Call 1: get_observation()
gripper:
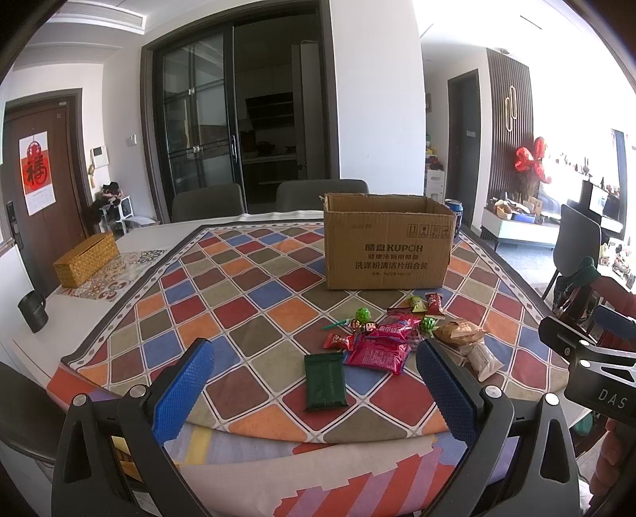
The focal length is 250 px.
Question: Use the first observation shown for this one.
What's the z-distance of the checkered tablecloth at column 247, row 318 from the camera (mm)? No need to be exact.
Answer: 402

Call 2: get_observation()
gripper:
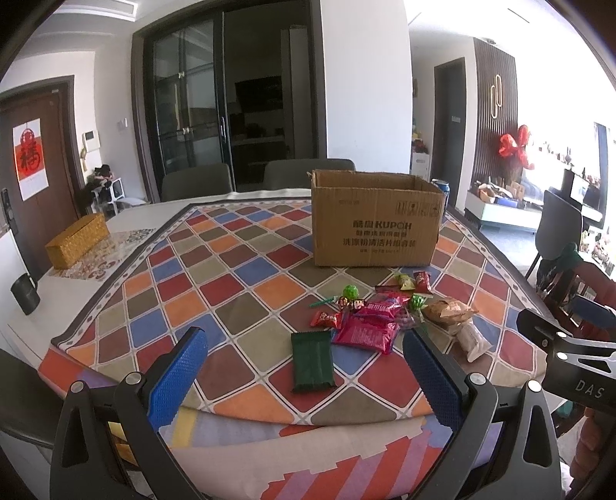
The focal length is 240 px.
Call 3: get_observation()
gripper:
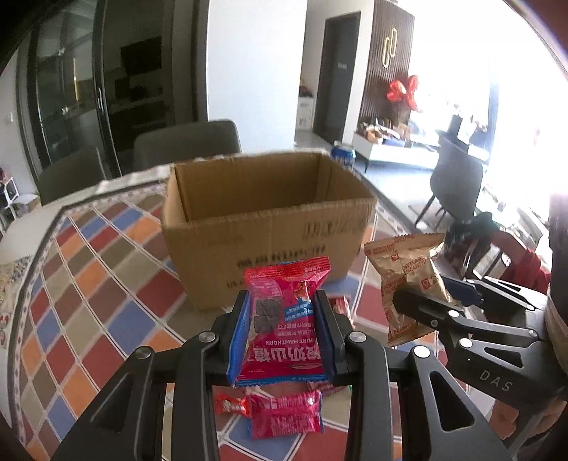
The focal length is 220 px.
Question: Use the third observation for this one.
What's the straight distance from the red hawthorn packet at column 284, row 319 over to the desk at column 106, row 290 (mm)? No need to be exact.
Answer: 344

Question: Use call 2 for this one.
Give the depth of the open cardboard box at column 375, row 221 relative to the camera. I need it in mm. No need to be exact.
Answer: 377

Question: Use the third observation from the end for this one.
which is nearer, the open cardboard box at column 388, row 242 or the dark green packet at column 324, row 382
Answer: dark green packet

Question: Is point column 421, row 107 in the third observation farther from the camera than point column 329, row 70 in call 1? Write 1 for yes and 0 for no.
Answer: 1

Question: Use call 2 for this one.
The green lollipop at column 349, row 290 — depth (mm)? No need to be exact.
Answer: 351

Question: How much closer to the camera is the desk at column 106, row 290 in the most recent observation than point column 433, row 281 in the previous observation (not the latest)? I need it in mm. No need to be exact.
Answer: 113

